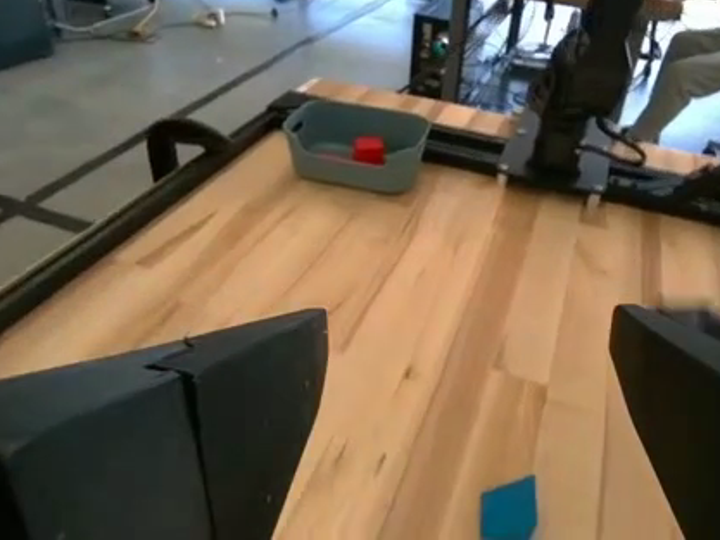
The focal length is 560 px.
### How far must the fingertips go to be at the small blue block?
11.0 in

